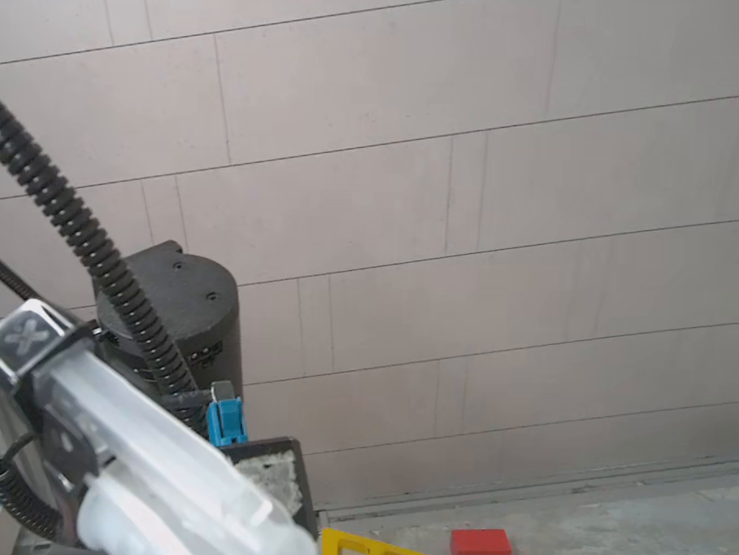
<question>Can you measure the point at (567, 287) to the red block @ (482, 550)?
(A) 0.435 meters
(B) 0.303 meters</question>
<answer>(B) 0.303 meters</answer>
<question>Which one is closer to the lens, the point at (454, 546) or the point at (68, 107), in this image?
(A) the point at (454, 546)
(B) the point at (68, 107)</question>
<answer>(B) the point at (68, 107)</answer>
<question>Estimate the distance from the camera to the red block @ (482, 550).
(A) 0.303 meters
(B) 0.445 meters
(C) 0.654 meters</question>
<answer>(C) 0.654 meters</answer>
